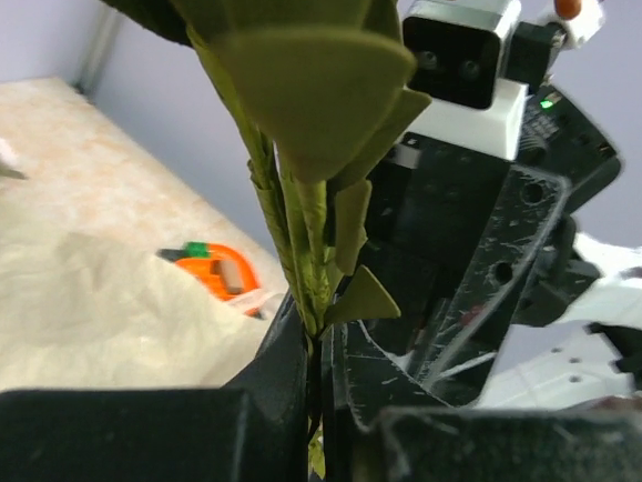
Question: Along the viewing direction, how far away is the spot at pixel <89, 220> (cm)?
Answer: 64.8 centimeters.

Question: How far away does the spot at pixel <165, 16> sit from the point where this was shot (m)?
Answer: 0.074 meters.

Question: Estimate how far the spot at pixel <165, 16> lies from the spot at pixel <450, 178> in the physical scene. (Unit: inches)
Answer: 6.0 inches.

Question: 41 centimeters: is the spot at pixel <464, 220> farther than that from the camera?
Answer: No.

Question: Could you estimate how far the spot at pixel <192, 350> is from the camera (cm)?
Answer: 58.0 centimeters.

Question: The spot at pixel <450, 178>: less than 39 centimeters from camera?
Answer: Yes.

